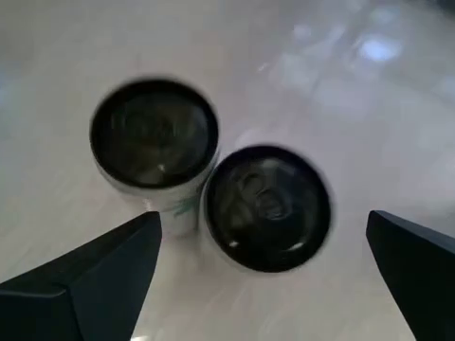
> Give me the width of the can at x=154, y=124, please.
2.2 in
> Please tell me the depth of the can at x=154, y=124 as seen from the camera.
5.2 in
